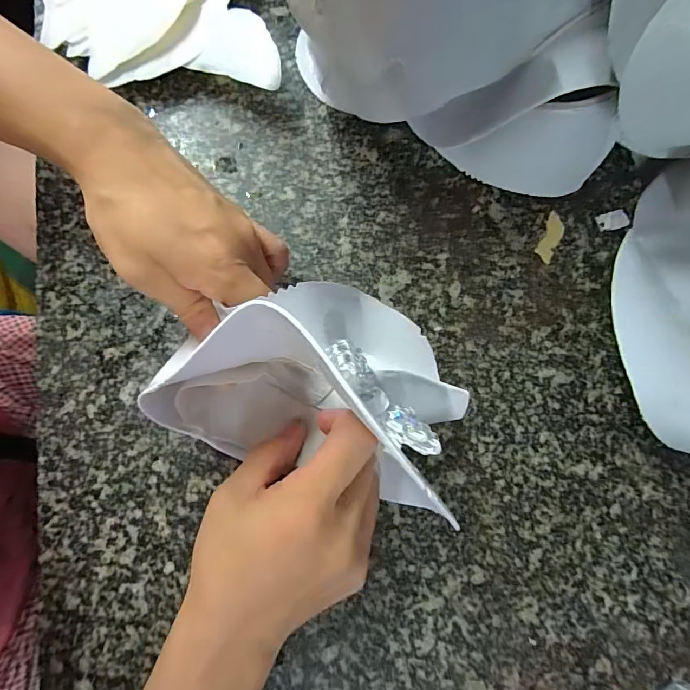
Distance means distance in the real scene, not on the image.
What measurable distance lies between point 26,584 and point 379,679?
261 millimetres

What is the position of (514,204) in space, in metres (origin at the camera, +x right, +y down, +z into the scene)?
(0.107, -0.089, 0.262)

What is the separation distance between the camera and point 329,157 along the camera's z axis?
0.269 meters

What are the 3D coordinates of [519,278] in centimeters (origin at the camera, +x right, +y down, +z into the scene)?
(10.6, -4.1, 25.3)

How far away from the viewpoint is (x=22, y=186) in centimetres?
51.7

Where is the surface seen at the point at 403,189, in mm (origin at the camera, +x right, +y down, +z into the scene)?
(37, -100, 266)

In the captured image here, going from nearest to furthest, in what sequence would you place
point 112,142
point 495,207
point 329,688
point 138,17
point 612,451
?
point 112,142 < point 329,688 < point 612,451 < point 495,207 < point 138,17

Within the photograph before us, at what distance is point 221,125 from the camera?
0.274m

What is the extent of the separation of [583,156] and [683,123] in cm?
7.7

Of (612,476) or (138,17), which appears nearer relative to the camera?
(612,476)

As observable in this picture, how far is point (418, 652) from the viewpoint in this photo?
0.699 feet

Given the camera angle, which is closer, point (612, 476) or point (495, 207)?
point (612, 476)

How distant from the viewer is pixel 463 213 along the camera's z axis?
0.262 m

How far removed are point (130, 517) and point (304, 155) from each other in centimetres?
23.7

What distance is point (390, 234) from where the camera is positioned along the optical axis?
10.20 inches

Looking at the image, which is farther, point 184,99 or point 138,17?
point 138,17

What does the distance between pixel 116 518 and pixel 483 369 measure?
0.716 feet

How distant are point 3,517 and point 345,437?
280 millimetres

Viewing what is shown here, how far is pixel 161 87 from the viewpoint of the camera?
277 mm

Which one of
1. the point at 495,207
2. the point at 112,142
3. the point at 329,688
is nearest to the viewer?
the point at 112,142

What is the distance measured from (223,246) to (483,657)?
23.6cm

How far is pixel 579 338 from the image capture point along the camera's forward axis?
0.246 m

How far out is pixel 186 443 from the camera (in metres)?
0.233
